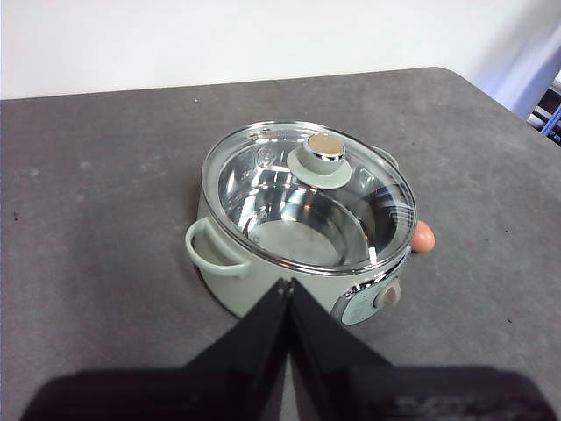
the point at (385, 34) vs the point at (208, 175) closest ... The point at (208, 175).
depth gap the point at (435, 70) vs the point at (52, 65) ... 0.418m.
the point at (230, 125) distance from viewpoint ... 0.717m.
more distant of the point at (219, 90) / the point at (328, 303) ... The point at (219, 90).
